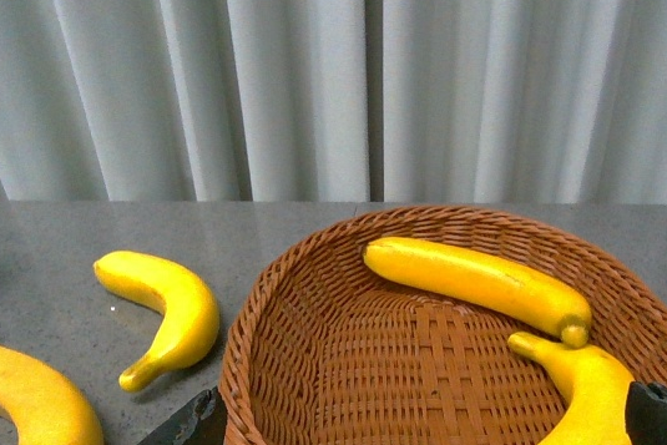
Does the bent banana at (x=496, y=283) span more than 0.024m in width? Yep.
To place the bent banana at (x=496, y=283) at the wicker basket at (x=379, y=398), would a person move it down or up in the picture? Down.
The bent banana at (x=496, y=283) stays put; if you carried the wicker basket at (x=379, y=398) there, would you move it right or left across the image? Right.
